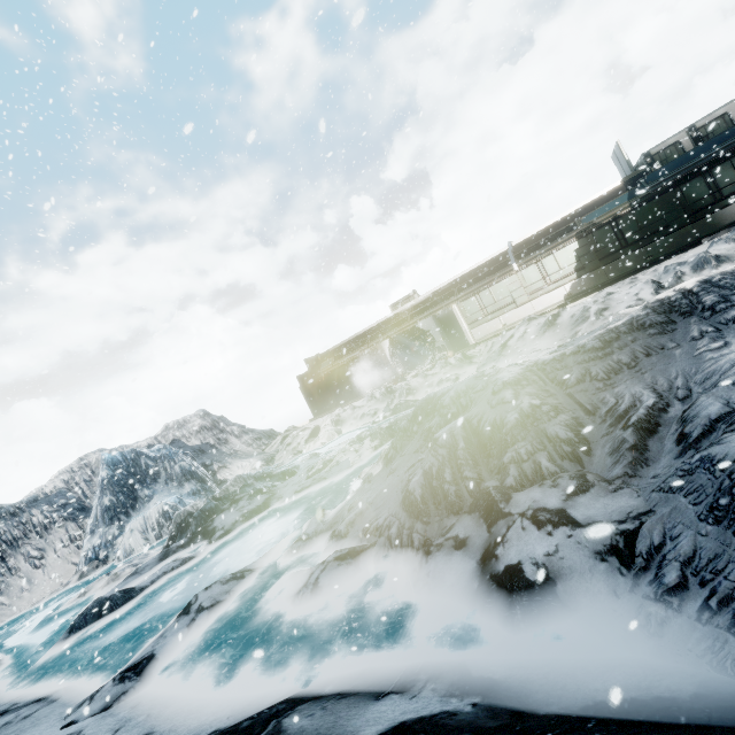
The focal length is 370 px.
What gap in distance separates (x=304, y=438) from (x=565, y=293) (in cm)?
1670

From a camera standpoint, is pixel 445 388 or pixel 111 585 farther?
pixel 111 585

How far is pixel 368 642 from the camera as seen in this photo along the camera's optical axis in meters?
4.30

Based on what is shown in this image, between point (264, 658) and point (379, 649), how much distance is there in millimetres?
1870

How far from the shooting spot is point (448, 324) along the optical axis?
74.8 ft

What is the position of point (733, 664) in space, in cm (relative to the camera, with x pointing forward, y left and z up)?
(233, -232, -188)

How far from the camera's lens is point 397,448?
8562 millimetres

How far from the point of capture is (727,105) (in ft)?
53.7

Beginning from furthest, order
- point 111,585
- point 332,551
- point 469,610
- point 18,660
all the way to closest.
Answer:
point 111,585 > point 18,660 > point 332,551 > point 469,610

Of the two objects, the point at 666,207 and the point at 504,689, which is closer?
the point at 504,689

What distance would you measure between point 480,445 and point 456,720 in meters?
3.58

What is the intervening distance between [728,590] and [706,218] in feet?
65.7

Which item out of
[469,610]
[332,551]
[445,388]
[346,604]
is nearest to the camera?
[469,610]

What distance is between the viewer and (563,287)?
63.3ft

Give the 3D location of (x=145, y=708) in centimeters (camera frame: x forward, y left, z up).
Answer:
(473, 286, -438)

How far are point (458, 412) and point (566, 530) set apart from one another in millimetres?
3320

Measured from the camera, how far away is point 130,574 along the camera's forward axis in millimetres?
11594

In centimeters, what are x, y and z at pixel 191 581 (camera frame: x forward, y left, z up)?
(965, 463, -562)

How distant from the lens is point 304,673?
4176mm

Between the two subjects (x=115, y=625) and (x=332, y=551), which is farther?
(x=115, y=625)

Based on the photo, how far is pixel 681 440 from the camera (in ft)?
12.6

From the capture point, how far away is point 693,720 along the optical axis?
6.90 feet

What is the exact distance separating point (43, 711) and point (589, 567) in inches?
324
